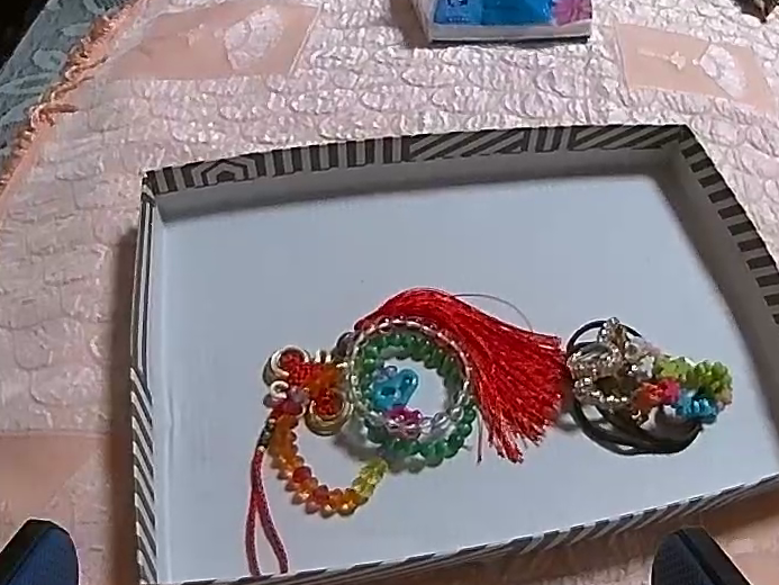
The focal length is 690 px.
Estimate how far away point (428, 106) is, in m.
0.446
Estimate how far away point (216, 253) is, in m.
0.374
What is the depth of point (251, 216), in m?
0.387
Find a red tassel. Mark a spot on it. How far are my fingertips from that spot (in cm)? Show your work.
Where the fingertips would meet: at (362, 527), depth ≈ 13.1 cm
Red tassel: at (514, 368), depth ≈ 33.4 cm
Forward = object depth − fingertip depth = 33.4 − 13.1 = 20.3 cm
Right of the fingertips ≈ 7.4 cm
Down from the fingertips ≈ -2.4 cm
Total distance = √(forward² + right² + down²) = √(20.3² + 7.4² + (-2.4)²) = 21.7 cm
